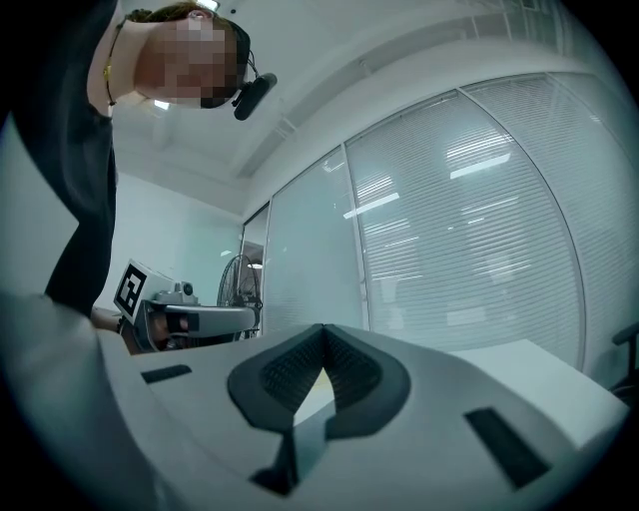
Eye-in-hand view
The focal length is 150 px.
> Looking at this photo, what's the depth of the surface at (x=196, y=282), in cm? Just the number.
162.1
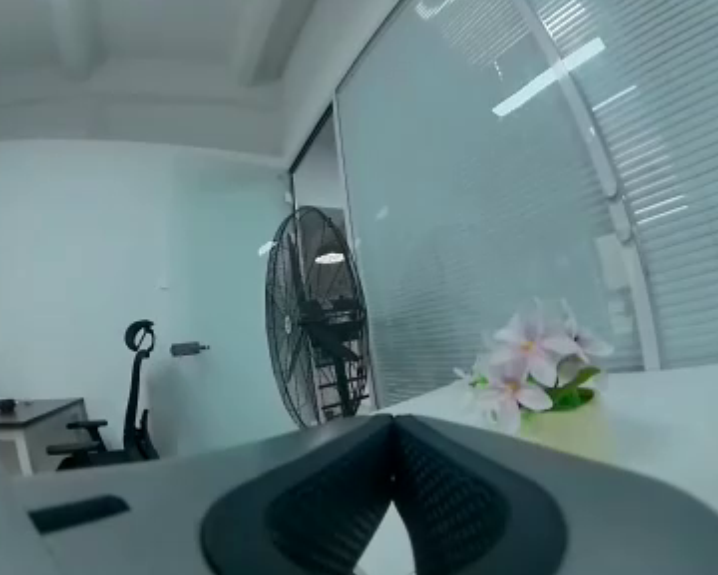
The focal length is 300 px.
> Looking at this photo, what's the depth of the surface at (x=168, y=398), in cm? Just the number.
167.7
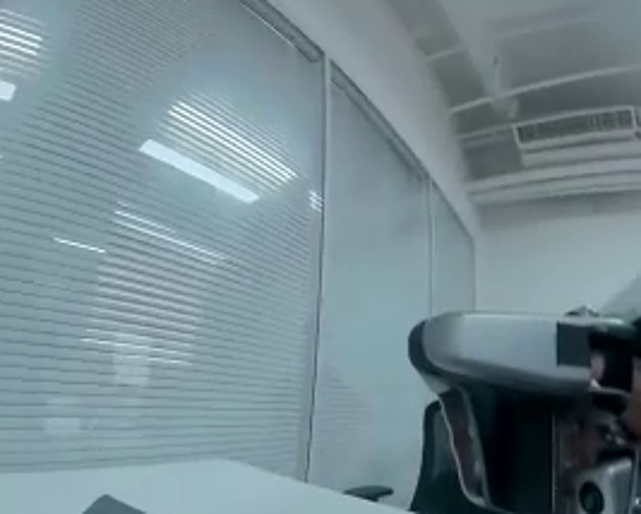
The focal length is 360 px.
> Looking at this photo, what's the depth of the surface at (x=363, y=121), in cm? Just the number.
178.4
